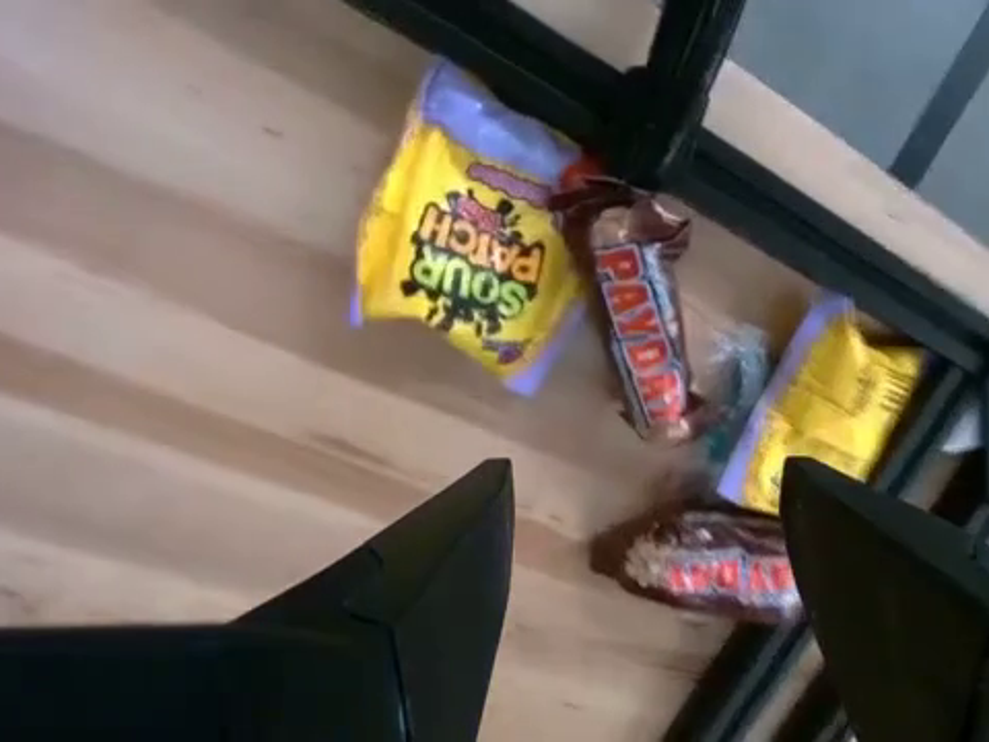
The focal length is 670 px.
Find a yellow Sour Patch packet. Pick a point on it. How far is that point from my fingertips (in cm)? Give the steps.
Where the fingertips would meet: at (658, 485), depth ≈ 10.9 cm
Yellow Sour Patch packet: at (464, 260), depth ≈ 18.9 cm
Ahead = object depth − fingertip depth = 18.9 − 10.9 = 8.0 cm
Right of the fingertips ≈ -4.7 cm
Down from the fingertips ≈ -5.0 cm
Total distance = √(ahead² + right² + down²) = √(8.0² + (-4.7)² + (-5.0)²) = 10.5 cm
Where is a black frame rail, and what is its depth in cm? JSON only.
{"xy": [629, 112], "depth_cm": 18.4}
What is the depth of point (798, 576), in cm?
9.9
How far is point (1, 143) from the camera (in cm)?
16.9
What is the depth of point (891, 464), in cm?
24.8
